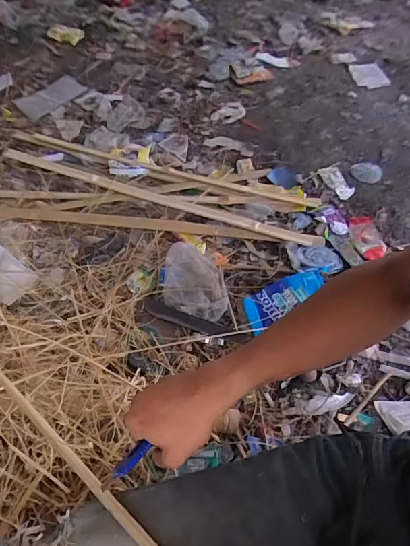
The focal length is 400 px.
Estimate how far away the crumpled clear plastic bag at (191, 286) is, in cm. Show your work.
Edges: (195, 247), (195, 317)
Actual size ≈ 16.6 cm
Apparent size = 317 - 247 = 70 px
Depth = focal length * actual size / apparent size = 400 * 16.6 / 70 = 94.9 cm
